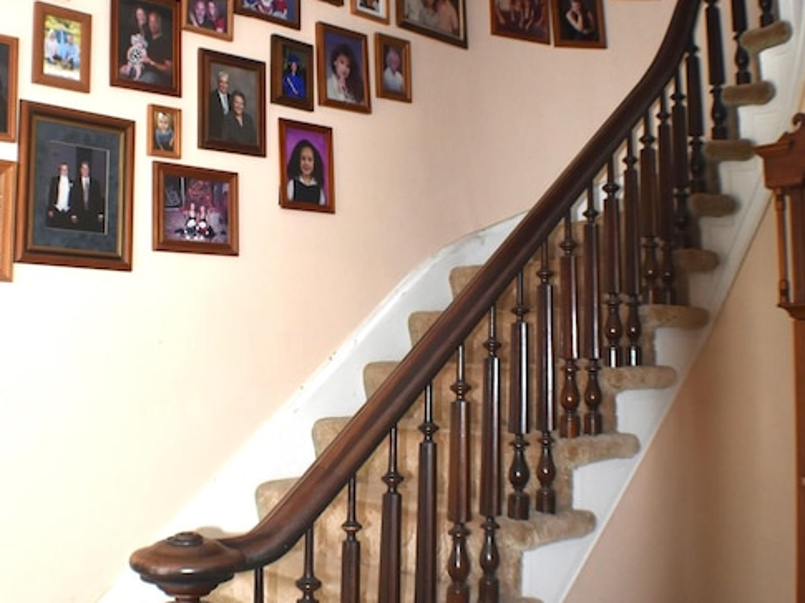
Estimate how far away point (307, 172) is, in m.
2.92
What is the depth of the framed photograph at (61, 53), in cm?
241.2
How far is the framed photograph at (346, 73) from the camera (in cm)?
303.9
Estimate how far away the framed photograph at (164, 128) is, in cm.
259.2
